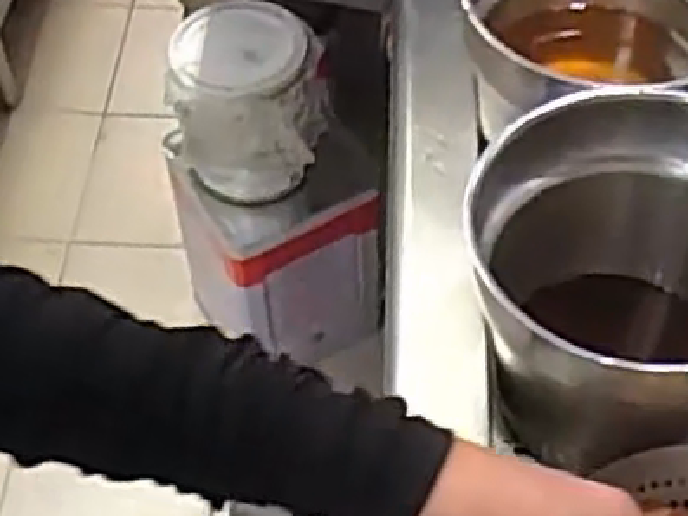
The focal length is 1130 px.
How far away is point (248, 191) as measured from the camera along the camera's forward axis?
1.510 m

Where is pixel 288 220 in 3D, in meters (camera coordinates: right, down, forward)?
(-0.075, -0.050, 1.530)

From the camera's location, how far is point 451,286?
0.972 metres

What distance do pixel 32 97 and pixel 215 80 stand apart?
73.1 centimetres

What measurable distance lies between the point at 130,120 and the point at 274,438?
1692mm

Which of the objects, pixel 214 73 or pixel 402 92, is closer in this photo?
pixel 402 92

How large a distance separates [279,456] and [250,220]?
1129 mm

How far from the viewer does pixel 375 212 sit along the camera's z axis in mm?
1580

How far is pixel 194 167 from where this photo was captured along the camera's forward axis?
1.521 meters

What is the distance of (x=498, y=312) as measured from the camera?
2.404 feet

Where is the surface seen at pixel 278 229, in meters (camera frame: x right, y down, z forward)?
(-0.090, -0.039, 1.546)

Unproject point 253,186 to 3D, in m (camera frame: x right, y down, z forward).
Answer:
(-0.119, -0.095, 1.498)

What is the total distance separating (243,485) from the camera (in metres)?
0.442

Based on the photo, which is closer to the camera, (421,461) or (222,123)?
(421,461)

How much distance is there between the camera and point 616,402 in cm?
73.5

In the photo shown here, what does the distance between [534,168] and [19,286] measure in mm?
471

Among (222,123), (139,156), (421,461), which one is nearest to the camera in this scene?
(421,461)

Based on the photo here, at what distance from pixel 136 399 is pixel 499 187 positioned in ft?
1.538

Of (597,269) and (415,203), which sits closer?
(597,269)

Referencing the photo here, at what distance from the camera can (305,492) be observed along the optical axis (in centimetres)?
43.9

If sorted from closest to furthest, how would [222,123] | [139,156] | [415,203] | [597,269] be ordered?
1. [597,269]
2. [415,203]
3. [222,123]
4. [139,156]

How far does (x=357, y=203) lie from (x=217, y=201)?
0.635ft

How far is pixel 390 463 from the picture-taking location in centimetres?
43.3
